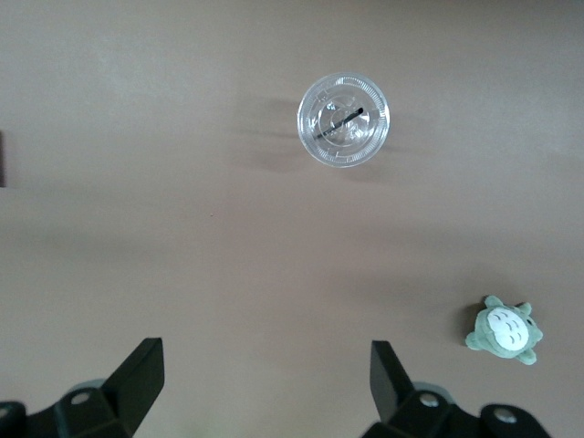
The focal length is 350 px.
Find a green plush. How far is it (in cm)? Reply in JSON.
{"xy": [505, 332], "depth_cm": 51.1}
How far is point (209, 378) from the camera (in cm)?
60.7
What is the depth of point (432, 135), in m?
0.511
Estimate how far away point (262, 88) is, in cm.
49.9
